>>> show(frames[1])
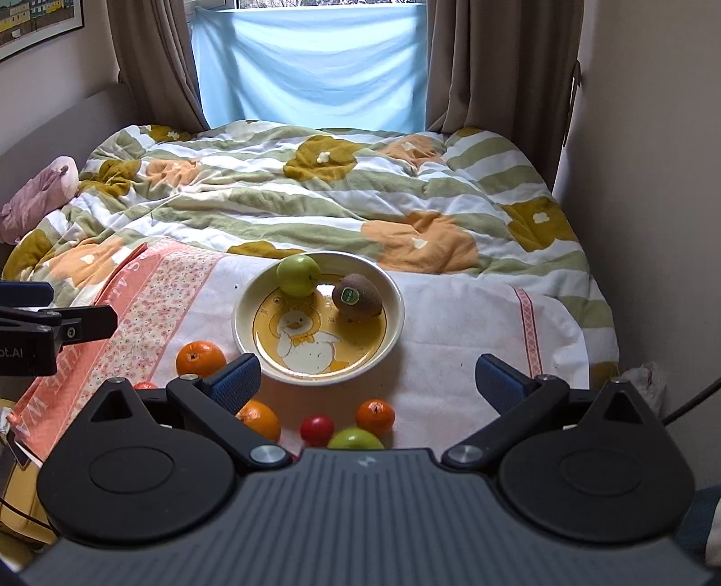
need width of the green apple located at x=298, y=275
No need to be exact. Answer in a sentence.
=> The breadth of the green apple located at x=298, y=275 is about 6 centimetres.
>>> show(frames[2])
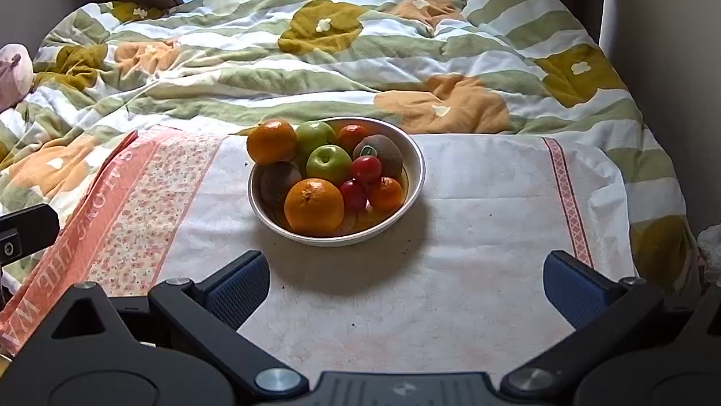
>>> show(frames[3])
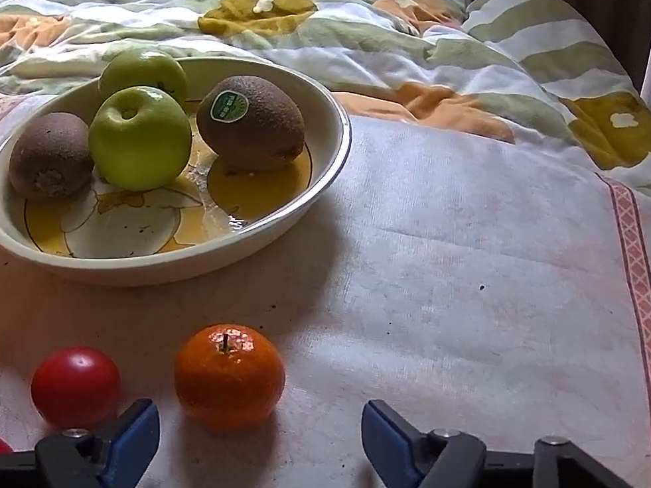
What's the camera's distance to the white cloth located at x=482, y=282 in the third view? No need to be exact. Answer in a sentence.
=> The white cloth located at x=482, y=282 in the third view lies at roughly 21 centimetres from the camera.
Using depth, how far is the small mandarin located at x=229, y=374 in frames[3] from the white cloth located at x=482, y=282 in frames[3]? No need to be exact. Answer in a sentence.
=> The actual distance between the small mandarin located at x=229, y=374 in frames[3] and the white cloth located at x=482, y=282 in frames[3] is close to 13 centimetres.
